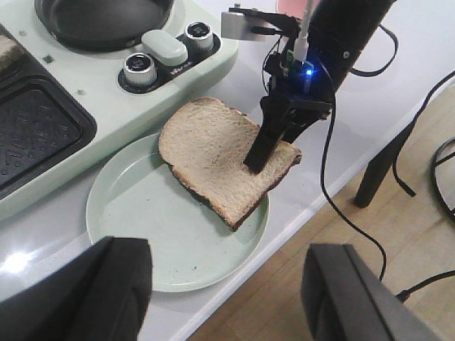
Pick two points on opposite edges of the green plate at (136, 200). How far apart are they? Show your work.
True size ≈ 17.5 cm
Edges: (96, 179), (243, 262)
Apparent size = √((243 - 96)² + (262 - 179)²) = 169 px
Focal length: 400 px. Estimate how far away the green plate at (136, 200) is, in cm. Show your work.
Depth = focal length · true size / apparent size = 400 · 17.5 / 169 = 41.4 cm
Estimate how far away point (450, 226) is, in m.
1.305
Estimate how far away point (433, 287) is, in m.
1.203
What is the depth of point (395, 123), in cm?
49.6
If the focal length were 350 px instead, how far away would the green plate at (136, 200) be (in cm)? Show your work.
Depth = focal length · true size / apparent size = 350 · 17.5 / 169 = 36.2 cm
